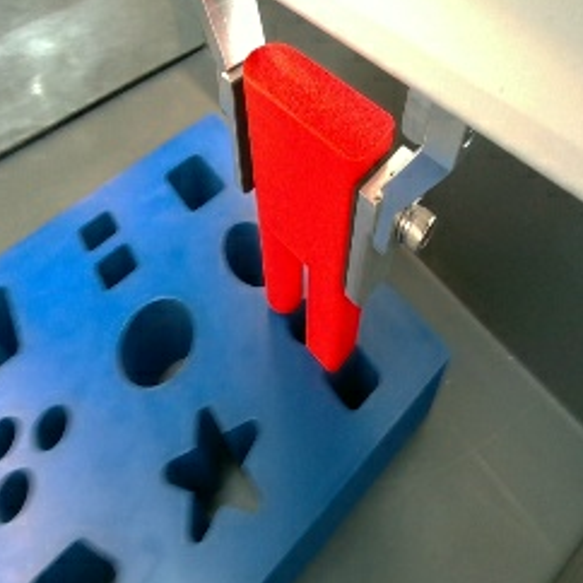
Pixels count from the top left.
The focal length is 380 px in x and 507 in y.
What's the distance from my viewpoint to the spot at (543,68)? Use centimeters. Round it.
6 cm
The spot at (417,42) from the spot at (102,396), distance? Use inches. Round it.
7 in
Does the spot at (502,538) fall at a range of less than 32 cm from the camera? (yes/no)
yes
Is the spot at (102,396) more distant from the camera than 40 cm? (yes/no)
no
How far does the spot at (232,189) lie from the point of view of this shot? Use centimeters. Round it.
25 cm
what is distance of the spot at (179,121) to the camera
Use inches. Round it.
15 in
